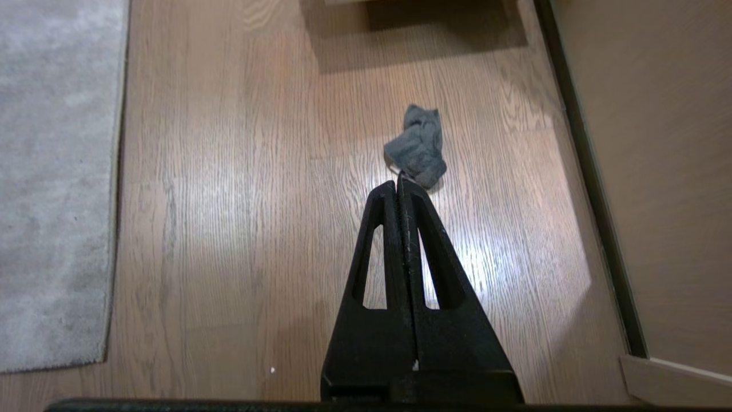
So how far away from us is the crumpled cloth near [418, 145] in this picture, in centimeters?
64.5

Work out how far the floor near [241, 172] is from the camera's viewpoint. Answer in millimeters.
731

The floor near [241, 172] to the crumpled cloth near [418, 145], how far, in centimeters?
35.2

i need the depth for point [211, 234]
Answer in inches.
27.7

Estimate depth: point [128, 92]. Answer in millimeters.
797

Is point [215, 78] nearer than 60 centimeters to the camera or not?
no

